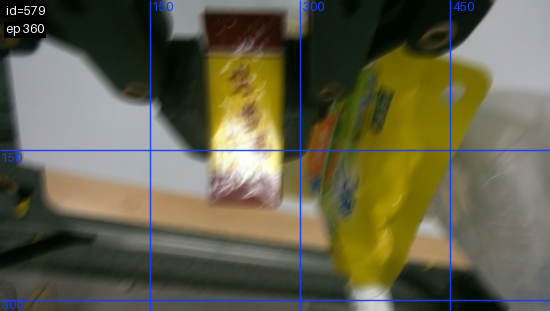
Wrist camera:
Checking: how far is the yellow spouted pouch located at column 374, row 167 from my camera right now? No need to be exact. 13 cm
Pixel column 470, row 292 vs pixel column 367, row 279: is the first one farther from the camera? Yes
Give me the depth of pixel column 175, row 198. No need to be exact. 37 cm
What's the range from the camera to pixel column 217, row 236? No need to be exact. 117 cm
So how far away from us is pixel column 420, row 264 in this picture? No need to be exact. 134 cm
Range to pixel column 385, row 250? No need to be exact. 13 cm
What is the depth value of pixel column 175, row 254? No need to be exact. 118 cm
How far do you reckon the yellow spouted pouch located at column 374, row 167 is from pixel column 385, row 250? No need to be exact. 4 cm
